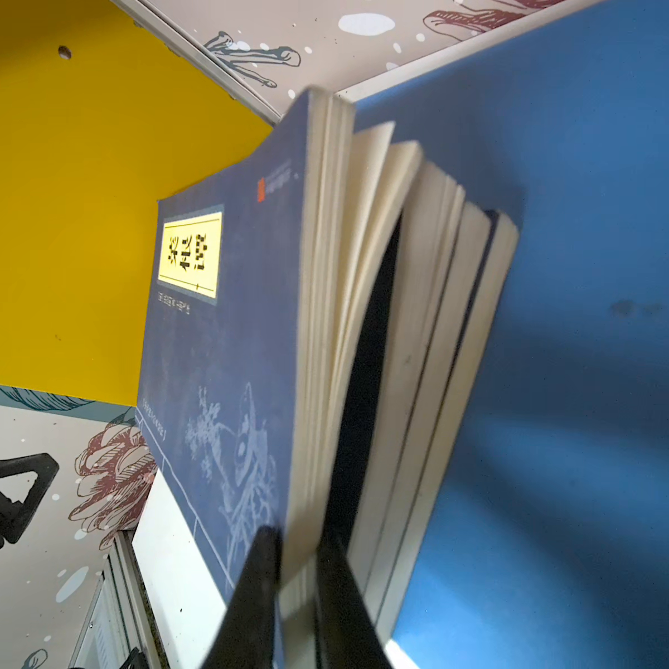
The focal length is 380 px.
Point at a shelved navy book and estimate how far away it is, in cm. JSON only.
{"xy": [329, 263], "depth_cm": 7.6}
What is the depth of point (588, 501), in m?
0.091
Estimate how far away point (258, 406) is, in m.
0.102
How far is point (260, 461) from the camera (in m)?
0.099
